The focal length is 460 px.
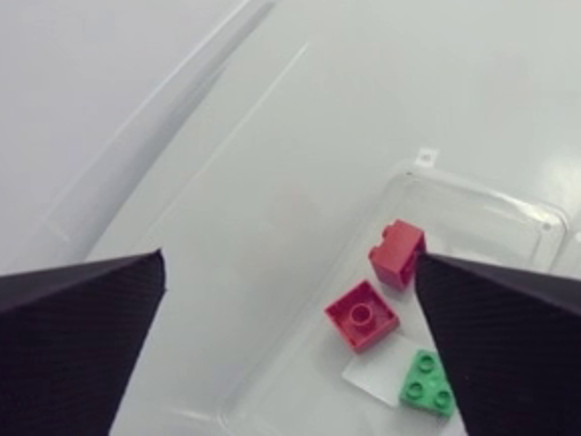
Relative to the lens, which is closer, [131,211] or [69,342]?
[69,342]

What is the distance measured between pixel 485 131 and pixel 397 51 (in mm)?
136

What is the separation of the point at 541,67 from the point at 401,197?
17.6 cm

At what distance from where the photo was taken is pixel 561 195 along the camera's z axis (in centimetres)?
27.3

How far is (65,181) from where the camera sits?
0.395 meters

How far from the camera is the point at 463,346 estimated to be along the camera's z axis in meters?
0.089

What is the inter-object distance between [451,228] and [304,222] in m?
0.110

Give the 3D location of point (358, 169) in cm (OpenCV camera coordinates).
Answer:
(5.3, -3.7, 35.2)

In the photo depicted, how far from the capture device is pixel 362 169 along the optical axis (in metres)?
0.351

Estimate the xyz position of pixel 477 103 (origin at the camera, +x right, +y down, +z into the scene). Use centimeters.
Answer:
(15.3, -8.9, 34.1)

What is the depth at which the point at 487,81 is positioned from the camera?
34.9cm

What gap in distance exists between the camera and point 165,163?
0.444 meters

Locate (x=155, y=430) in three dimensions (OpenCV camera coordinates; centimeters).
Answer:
(-9.5, 15.7, 29.4)

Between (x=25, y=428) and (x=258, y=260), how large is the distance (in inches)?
11.43

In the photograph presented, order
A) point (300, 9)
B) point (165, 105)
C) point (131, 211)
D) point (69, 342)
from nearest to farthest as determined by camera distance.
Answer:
point (69, 342)
point (131, 211)
point (165, 105)
point (300, 9)

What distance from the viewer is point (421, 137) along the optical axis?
0.346 meters

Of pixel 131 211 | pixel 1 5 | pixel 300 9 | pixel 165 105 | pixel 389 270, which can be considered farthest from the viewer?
pixel 300 9

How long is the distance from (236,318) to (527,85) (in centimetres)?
29.6

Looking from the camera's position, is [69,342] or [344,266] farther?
[344,266]

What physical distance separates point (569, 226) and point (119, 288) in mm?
278

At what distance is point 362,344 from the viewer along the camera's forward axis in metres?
0.255

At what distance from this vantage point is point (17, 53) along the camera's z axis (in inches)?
12.43

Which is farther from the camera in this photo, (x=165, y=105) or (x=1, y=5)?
(x=165, y=105)
